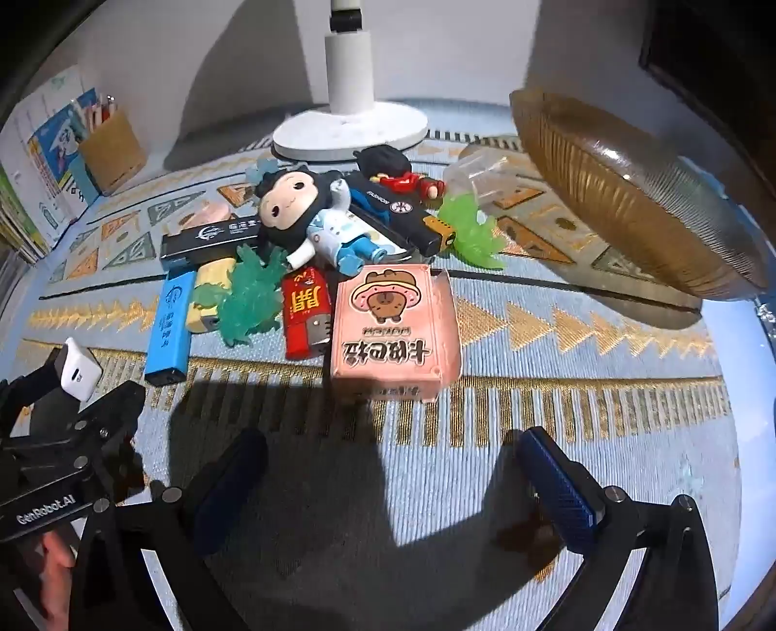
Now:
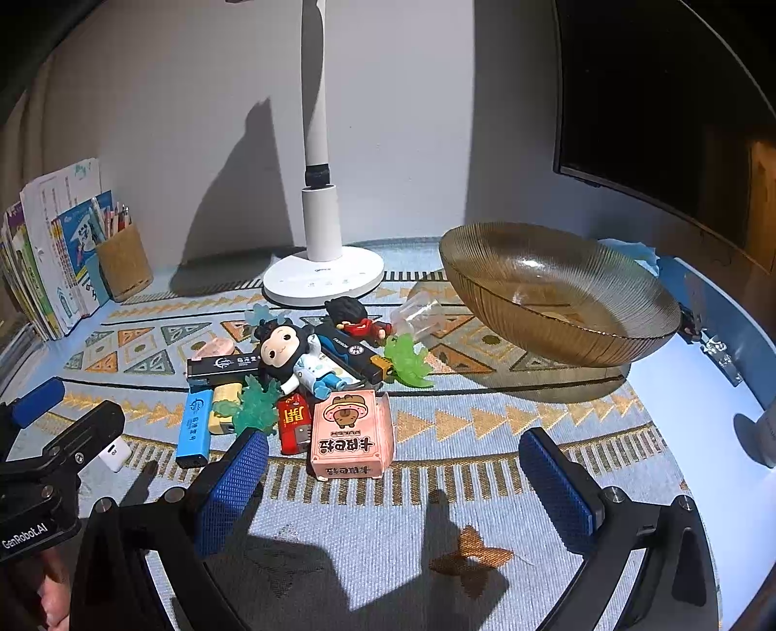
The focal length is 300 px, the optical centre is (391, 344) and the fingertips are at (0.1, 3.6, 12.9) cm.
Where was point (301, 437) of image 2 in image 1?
[317, 333]
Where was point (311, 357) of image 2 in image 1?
[335, 213]
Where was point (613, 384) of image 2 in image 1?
[691, 316]
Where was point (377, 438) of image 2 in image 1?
[435, 342]
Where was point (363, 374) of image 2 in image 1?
[412, 242]
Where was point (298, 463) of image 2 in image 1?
[310, 373]
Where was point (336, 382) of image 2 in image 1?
[372, 251]
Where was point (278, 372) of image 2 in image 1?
[284, 236]
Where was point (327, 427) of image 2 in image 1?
[357, 320]
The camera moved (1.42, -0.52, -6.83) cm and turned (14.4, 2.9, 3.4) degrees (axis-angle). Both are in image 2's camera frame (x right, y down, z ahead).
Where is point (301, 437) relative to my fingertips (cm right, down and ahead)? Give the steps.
Match in image 1: (317, 333)
Lens distortion: too large to triangulate
Depth by eye ~ 17.8 cm
Right of the camera ~ -5.7 cm
Down from the camera ~ 5.9 cm
Offset = (right, down, depth) - fingertips = (-5.7, 5.9, 17.8) - (0.1, 3.6, 12.9) = (-5.8, 2.3, 4.9) cm
Between the fingers? no
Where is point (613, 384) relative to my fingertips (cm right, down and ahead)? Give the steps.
Match in image 1: (691, 316)
Lens distortion: too large to triangulate
Depth by eye ~ 21.8 cm
Right of the camera ~ 20.4 cm
Down from the camera ~ 3.7 cm
Offset = (right, down, depth) - fingertips = (20.4, 3.7, 21.8) - (0.1, 3.6, 12.9) = (20.3, 0.1, 8.9) cm
Between the fingers? no
